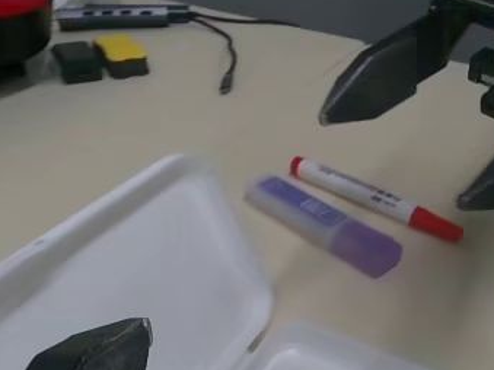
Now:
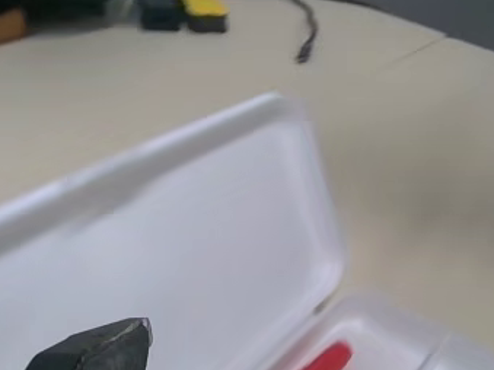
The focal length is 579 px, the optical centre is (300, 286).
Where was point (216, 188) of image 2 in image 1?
[130, 256]
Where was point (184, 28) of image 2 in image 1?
[106, 76]
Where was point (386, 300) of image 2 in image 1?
[320, 325]
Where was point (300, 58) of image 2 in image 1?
[223, 89]
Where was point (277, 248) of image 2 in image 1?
[202, 298]
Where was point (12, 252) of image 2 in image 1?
out of view
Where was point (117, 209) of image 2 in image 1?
[32, 297]
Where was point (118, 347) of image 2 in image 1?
on the gripper
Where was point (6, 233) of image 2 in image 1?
out of view
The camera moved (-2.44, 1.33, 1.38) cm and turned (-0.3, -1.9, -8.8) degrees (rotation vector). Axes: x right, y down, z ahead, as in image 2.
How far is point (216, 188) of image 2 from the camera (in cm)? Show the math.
In image 1: (130, 256)
Lens distortion: small
Without the rotation = (130, 256) rotated by (0.3, 1.9, 8.8) degrees = (157, 229)
Shift in x = 157 − 216 = -59 px
Pixels from centre = 157 − 300 = -143 px
Depth = (focal length × move right − pixels from centre × move ahead) ÷ shift = (579 × (-2.44) − (-143) × 1.38) ÷ (-59) = (-1412.76 − (-197.34)) ÷ (-59) = -1215.42 ÷ (-59) = 20.6 cm
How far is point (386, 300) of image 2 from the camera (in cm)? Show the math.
In image 1: (320, 325)
Lens distortion: small
Without the rotation = (320, 325) rotated by (0.3, 1.9, 8.8) degrees = (333, 326)
Shift in x = 333 − 386 = -53 px
Pixels from centre = 333 − 300 = 33 px
Depth = (focal length × move right − pixels from centre × move ahead) ÷ shift = (579 × (-2.44) − 33 × 1.38) ÷ (-53) = (-1412.76 − 45.54) ÷ (-53) = -1458.3 ÷ (-53) = 27.5 cm
